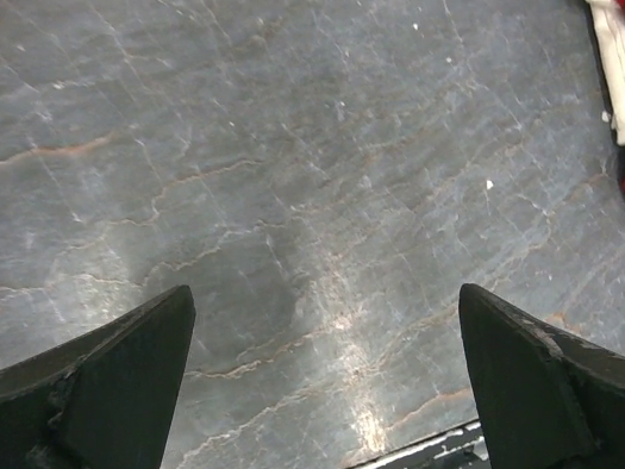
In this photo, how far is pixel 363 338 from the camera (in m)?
0.236

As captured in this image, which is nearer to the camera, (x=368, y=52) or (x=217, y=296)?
(x=217, y=296)

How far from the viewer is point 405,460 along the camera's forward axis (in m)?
0.237

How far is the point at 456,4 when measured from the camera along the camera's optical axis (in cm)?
26.0

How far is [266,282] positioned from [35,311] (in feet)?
0.328

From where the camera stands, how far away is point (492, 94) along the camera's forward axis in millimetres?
262

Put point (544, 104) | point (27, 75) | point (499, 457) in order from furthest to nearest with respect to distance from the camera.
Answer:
point (544, 104), point (27, 75), point (499, 457)

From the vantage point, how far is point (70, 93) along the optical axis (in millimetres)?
211

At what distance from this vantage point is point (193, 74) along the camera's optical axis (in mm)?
224

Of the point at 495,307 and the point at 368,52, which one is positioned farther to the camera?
the point at 368,52

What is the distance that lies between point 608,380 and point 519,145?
0.219 m

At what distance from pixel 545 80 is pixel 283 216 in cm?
18.0

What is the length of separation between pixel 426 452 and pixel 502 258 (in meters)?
0.113

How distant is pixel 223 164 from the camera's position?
0.225 m

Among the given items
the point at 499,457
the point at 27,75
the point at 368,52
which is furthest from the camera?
the point at 368,52

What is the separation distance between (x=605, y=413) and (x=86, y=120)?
21.9 cm

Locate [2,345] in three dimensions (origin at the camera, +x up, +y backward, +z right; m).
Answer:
(-0.047, -0.199, -0.130)

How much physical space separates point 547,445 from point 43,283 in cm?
20.0

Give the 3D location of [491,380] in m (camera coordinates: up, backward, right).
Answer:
(-0.038, -0.117, 0.046)

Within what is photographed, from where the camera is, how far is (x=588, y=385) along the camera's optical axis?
73 millimetres

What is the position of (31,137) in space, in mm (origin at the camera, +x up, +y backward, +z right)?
(42, -206, -122)

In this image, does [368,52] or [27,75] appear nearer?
[27,75]

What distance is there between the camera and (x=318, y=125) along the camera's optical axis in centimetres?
23.7
